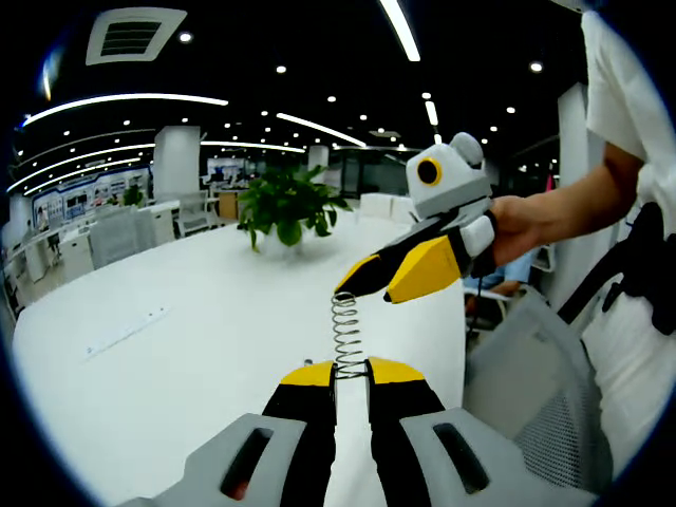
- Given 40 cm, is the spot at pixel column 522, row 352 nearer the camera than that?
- Yep
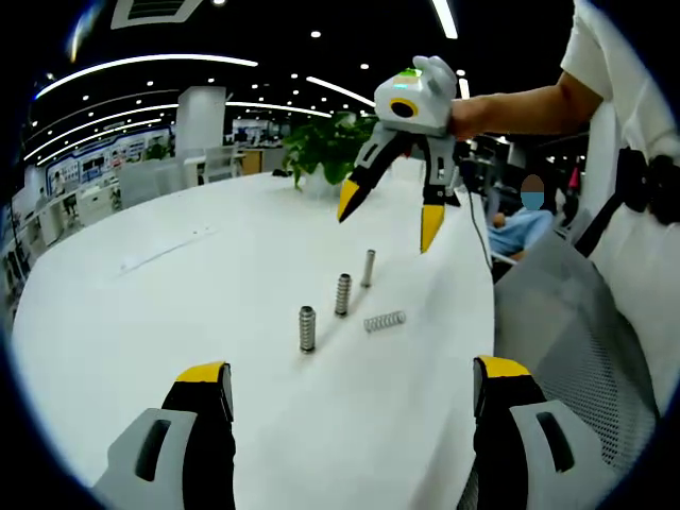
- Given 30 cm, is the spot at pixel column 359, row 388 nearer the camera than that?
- Yep
